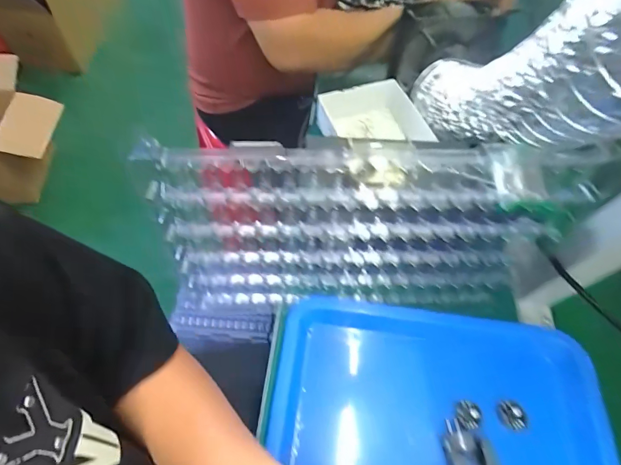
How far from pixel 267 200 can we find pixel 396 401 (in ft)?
0.897

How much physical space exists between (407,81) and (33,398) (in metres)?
0.663

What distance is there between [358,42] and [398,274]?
478 mm

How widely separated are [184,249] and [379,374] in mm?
258

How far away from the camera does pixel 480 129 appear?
44.0 cm

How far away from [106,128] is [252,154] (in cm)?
170.3

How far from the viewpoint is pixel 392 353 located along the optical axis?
41.3cm

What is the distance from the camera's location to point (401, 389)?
40.4cm

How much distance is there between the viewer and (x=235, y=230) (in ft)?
1.102

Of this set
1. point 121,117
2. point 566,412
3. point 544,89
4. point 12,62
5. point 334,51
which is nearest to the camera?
point 544,89

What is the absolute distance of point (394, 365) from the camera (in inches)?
16.16

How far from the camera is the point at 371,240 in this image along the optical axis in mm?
352

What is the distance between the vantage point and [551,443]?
1.178ft

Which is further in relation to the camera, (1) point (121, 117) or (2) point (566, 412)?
(1) point (121, 117)

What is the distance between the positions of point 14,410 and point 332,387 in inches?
11.70

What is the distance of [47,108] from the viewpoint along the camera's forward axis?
4.327ft

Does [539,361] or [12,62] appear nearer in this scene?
[539,361]

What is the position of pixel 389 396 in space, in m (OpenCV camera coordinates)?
(0.089, 0.185, 0.404)

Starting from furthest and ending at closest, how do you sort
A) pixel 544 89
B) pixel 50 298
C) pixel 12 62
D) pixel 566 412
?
pixel 12 62 > pixel 566 412 > pixel 544 89 > pixel 50 298

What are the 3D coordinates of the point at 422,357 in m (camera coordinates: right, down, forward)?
(0.127, 0.142, 0.406)

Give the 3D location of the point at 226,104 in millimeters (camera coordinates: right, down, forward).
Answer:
(-196, -296, 829)

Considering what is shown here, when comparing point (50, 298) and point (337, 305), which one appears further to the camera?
point (337, 305)

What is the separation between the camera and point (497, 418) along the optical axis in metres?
0.378
